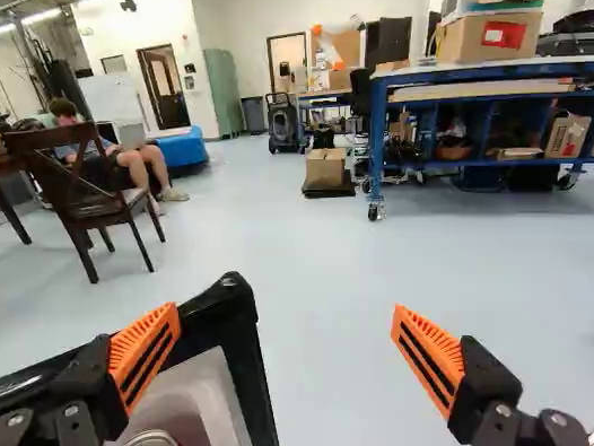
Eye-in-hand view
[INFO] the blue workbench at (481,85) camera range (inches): 71.6
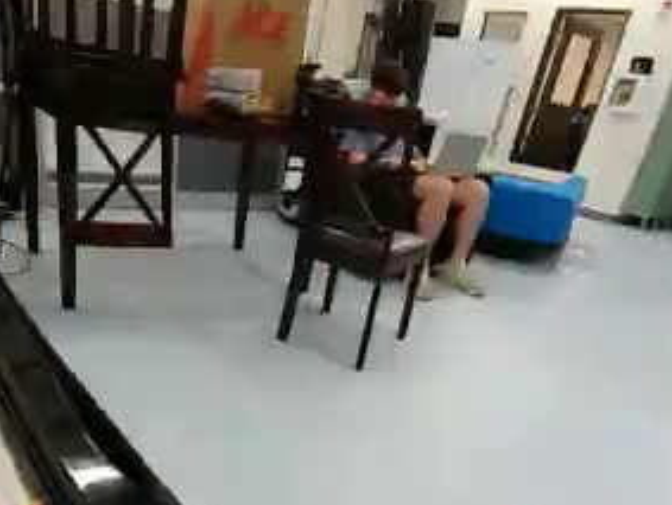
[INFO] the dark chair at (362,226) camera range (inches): 85.5
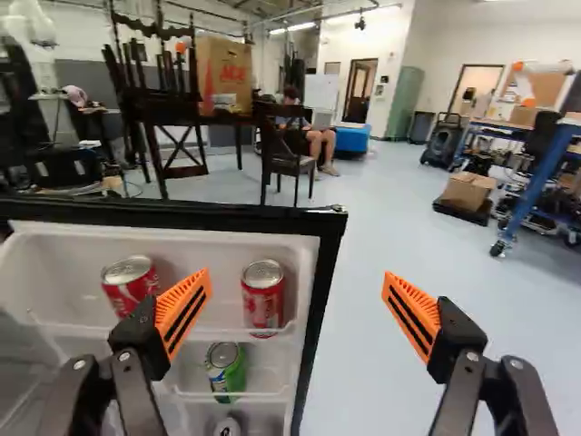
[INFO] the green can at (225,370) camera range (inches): 13.9
